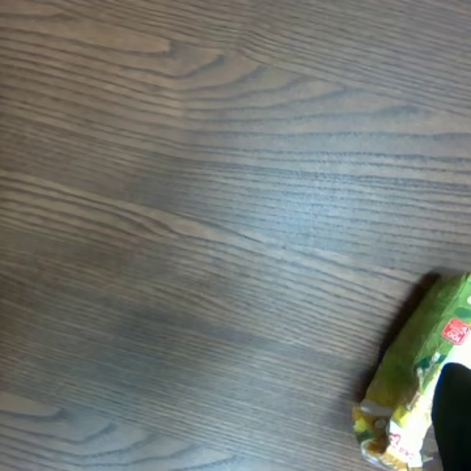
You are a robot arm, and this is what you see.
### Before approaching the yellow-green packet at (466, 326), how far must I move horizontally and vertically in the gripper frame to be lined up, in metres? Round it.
It's 0.16 metres right and 0.09 metres down.

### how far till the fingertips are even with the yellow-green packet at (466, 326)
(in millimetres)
Estimated 139 millimetres.

